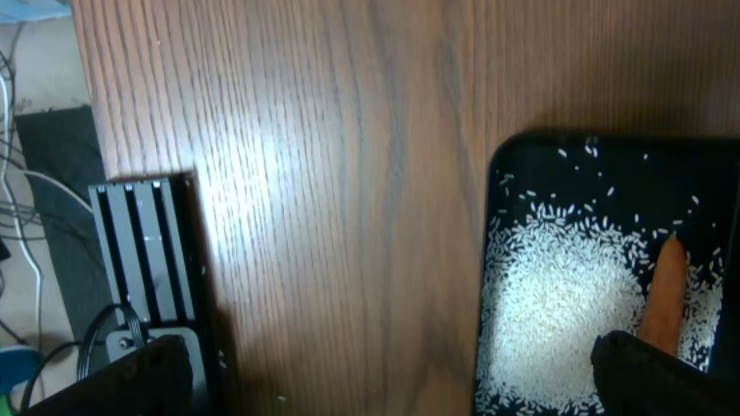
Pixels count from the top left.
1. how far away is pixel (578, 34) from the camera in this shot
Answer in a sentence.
Pixel (578, 34) appears at a camera distance of 27.1 centimetres.
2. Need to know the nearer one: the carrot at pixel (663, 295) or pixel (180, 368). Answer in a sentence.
Depth-wise, of the carrot at pixel (663, 295) and pixel (180, 368), the nearer is pixel (180, 368).
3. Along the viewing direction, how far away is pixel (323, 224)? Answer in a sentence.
The distance between the camera and pixel (323, 224) comes out to 31.4 centimetres.
